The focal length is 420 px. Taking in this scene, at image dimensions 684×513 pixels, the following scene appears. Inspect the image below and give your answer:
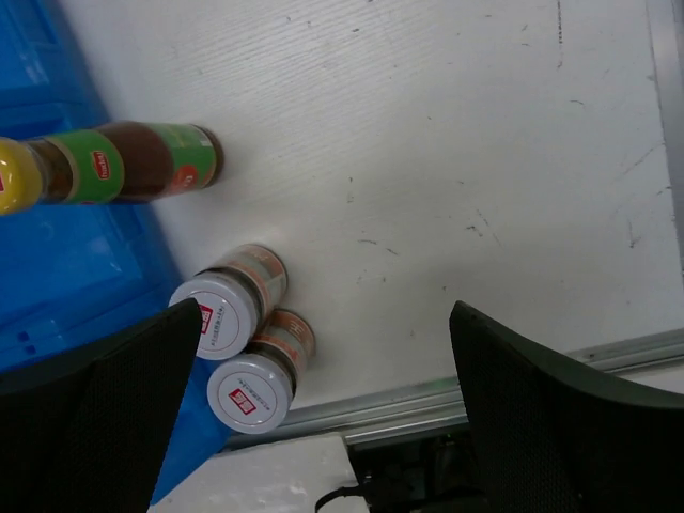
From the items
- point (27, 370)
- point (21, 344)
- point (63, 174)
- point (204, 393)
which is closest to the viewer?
point (27, 370)

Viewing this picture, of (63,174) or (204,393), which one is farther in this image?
(204,393)

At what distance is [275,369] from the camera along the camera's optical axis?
0.296m

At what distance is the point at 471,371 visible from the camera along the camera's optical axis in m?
0.123

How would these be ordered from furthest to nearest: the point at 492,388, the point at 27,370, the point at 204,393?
1. the point at 204,393
2. the point at 492,388
3. the point at 27,370

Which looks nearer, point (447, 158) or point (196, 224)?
point (447, 158)

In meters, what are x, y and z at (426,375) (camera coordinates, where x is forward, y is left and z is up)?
(0.381, -0.077, -0.103)

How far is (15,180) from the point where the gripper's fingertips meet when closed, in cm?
14.1

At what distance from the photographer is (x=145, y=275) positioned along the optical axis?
33.4cm

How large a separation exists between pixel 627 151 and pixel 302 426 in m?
0.367

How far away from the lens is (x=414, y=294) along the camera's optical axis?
14.17 inches

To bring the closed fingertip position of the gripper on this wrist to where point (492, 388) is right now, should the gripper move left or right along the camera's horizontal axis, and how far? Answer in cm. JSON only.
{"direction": "right", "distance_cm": 4.5}

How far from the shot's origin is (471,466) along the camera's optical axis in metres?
0.347

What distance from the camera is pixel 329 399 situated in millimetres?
402

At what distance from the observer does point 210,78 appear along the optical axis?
0.330m

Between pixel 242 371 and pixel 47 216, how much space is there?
0.824ft

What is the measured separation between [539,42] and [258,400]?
0.323 meters

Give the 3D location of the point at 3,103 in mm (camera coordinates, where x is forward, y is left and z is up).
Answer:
(273, 224, 106)

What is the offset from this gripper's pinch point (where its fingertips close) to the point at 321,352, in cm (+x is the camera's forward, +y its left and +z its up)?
(23.9, 1.3, -6.6)

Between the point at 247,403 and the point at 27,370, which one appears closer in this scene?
the point at 27,370

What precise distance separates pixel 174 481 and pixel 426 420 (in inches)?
8.87

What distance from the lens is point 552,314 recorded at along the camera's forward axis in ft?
1.144

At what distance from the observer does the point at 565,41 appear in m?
0.290

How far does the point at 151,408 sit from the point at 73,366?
0.031 metres

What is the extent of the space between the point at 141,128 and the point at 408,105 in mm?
188

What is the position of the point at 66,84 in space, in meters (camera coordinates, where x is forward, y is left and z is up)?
(0.308, 0.205, 0.133)

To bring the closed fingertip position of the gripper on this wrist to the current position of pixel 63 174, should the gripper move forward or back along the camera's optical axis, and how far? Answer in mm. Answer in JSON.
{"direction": "forward", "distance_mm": 43}
